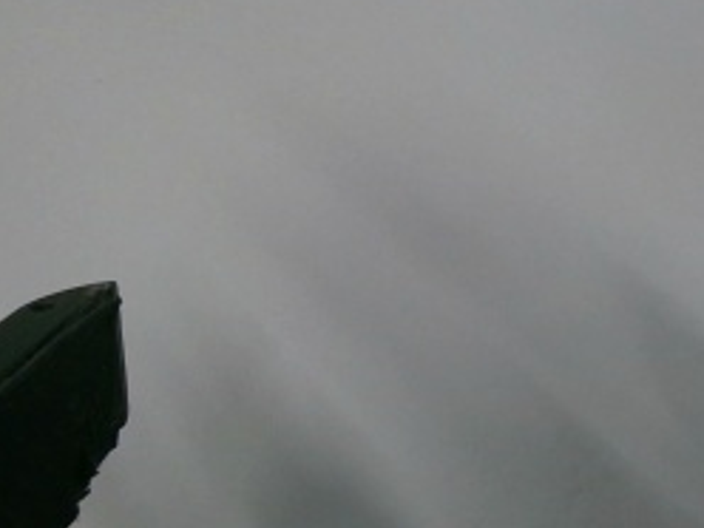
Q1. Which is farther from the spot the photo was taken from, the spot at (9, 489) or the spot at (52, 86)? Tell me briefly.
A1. Looks like the spot at (52, 86).

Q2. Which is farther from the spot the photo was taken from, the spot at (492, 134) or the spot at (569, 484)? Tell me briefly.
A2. Looks like the spot at (492, 134).

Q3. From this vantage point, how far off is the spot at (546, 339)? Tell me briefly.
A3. Around 13.0 centimeters.

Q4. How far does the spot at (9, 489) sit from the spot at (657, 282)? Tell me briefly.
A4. ~12.5 centimeters

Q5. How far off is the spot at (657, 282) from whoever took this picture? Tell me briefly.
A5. 13.4 centimeters, roughly.

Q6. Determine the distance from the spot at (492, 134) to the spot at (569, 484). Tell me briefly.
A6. My estimate is 8.7 centimeters.

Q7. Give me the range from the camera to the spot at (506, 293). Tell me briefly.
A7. The camera is 13.6 centimeters from the spot at (506, 293).

